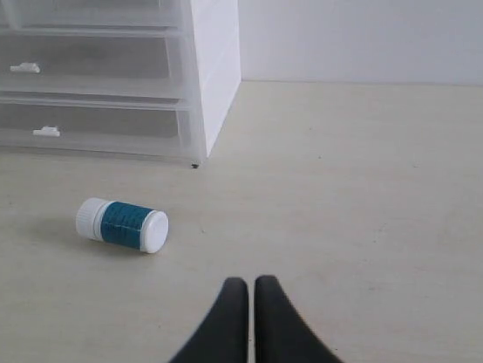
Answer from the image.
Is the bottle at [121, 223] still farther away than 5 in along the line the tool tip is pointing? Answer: Yep.
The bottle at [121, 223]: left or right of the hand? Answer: Left.
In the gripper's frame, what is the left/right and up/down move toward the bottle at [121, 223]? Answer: 4.2 in left / 3.1 in down.
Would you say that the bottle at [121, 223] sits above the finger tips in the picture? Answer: Yep.
